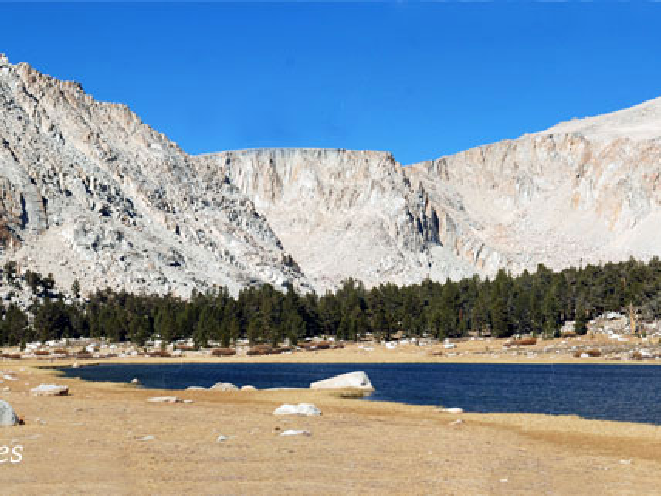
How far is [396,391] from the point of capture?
2664 inches

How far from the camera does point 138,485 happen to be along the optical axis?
84.0 ft

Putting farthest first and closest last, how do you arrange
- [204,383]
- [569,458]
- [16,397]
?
[204,383], [16,397], [569,458]

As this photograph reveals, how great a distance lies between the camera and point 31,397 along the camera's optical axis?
5401 cm

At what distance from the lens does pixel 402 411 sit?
50.5 metres

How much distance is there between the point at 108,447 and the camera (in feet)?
108

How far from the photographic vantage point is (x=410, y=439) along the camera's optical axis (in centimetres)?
3652

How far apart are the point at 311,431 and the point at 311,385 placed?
34407 mm

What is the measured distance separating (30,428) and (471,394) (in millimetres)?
33576

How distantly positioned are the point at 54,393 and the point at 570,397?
30558 millimetres

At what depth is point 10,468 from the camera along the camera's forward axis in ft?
91.1

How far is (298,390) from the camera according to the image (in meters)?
66.5

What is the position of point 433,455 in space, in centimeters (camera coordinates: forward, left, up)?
(3211, -338, -680)

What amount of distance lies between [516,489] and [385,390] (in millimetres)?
43640

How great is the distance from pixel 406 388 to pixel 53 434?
38624mm

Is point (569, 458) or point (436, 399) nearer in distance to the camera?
point (569, 458)

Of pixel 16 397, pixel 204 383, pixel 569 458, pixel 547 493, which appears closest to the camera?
pixel 547 493

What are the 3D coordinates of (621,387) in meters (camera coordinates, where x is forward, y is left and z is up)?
(69.42, -21.11, -10.12)

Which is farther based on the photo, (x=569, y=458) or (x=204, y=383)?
(x=204, y=383)

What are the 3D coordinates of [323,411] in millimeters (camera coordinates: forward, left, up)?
(48442, 285, -7995)

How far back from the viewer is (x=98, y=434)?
36195mm

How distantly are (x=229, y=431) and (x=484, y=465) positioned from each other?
11503 mm

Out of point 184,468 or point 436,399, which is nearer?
point 184,468
